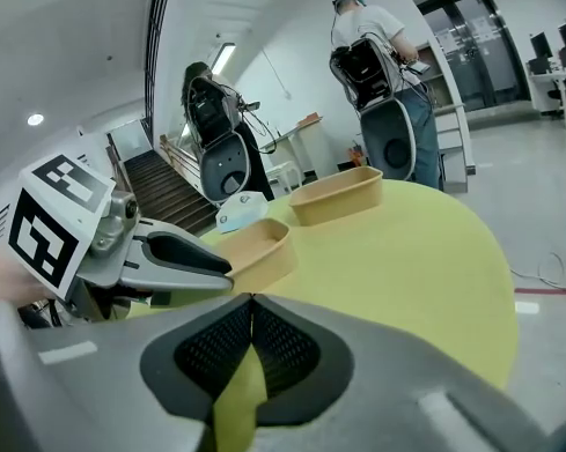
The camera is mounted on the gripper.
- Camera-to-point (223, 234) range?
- Approximately 440 mm.
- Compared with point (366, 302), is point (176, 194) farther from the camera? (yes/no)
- Yes.
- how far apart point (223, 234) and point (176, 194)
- Approximately 3277 mm.
